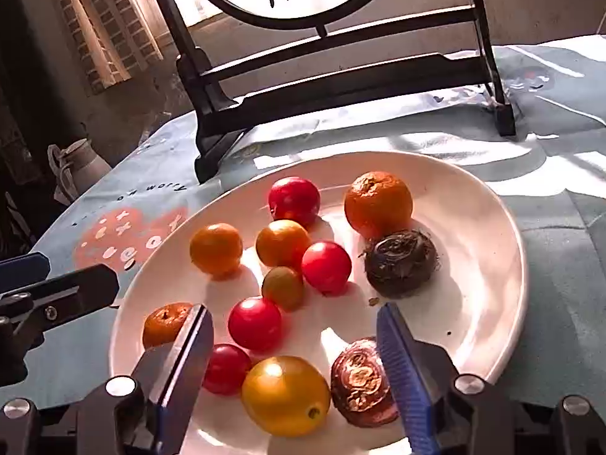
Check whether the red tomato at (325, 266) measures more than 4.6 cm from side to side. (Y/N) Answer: N
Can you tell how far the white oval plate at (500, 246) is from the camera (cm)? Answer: 18.5 cm
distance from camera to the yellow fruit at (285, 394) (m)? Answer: 0.143 m
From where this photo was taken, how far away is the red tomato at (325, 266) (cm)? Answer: 21.7 cm
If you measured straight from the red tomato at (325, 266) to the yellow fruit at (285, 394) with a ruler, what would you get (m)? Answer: 0.088 m
